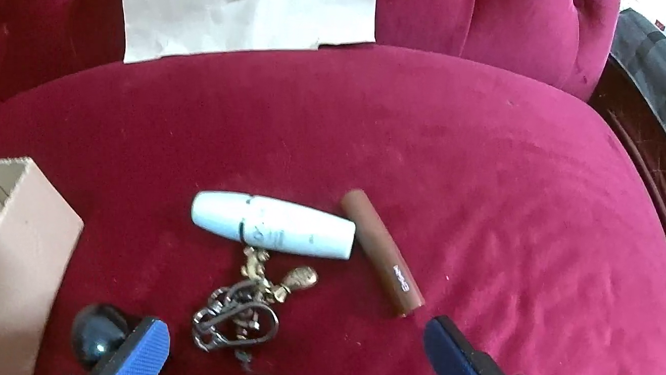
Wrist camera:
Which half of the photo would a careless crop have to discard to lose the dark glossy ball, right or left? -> left
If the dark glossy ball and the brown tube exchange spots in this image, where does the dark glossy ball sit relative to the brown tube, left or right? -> right
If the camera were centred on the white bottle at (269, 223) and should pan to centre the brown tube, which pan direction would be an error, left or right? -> left
